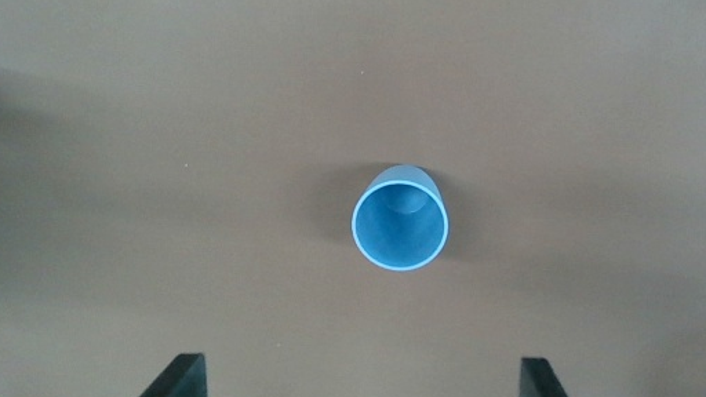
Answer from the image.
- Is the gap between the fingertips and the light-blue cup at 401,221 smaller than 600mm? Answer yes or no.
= Yes
